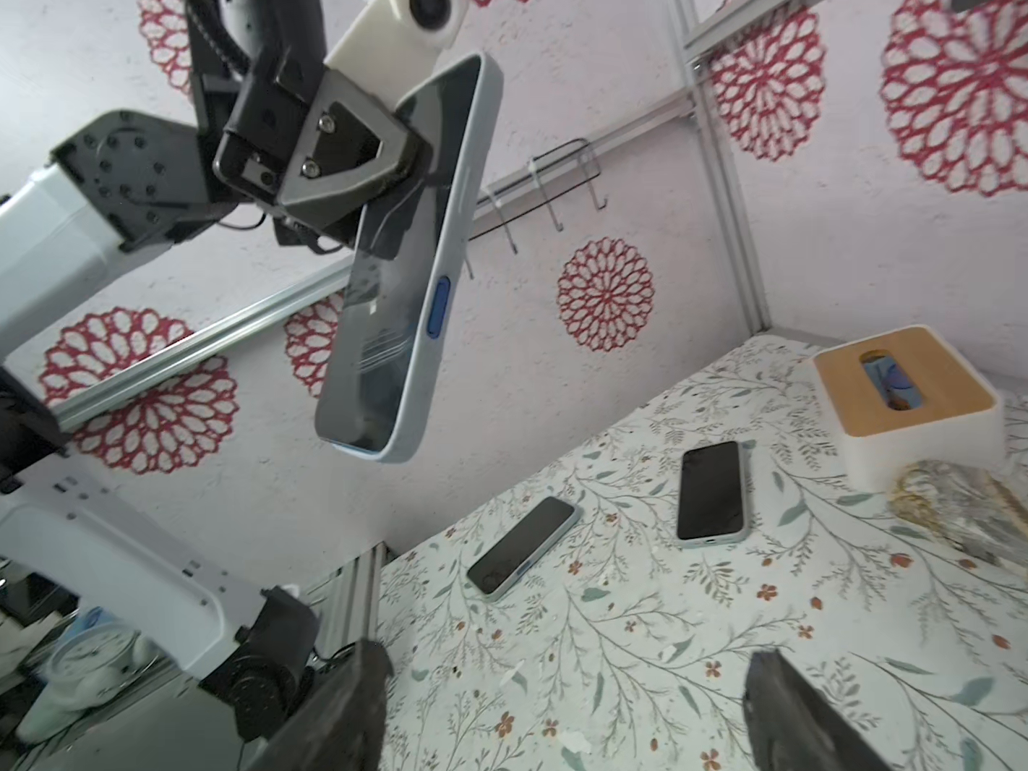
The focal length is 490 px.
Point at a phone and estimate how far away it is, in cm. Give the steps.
Pixel: (548, 521)
Endpoints: (478, 588), (565, 502)
Apparent size = √((565 - 478)² + (588 - 502)²) = 122 px
Actual size ≈ 14.5 cm
Distance = focal length × actual size / apparent size = 490 × 14.5 / 122 = 58.2 cm
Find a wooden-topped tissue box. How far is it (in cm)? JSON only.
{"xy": [909, 401], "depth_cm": 44.7}
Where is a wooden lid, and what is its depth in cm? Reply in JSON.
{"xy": [953, 395], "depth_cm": 42.8}
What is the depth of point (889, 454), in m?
0.431
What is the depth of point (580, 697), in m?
0.413
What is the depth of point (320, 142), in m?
0.229
